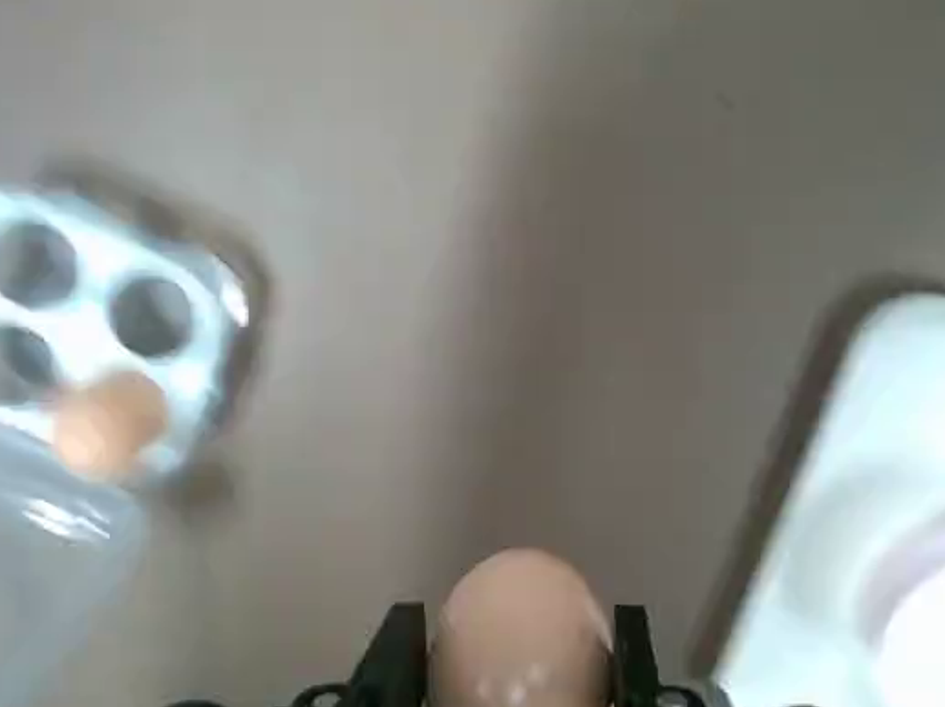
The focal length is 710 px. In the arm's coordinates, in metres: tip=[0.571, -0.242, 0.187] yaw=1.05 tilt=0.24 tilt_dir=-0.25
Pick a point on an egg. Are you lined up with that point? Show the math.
Egg: pixel (518, 676)
Going straight down, the gripper lands at: (521, 640)
Error right in the image ≈ -0.001 m
Error up in the image ≈ 0.004 m
Image right, in the arm's axes = (cos(yaw), sin(yaw)) = (cos(1.05), sin(1.05)) = (0.498, 0.867)
Image up, in the arm's axes = (-sin(yaw), cos(yaw)) = (-0.867, 0.498)
Move = error right × image right + error up × image up = -0.001 × (0.498, 0.867) + 0.004 × (-0.867, 0.498) = (-0.004, 0.001) m
Goal = tip + move = (0.571, -0.242) + (-0.004, 0.001) = (0.567, -0.241) m
Distance to move = √((-0.004)² + 0.001²) = 0.004 m
Lined up (within 0.02 m)? 0.004 < 0.02, so yes
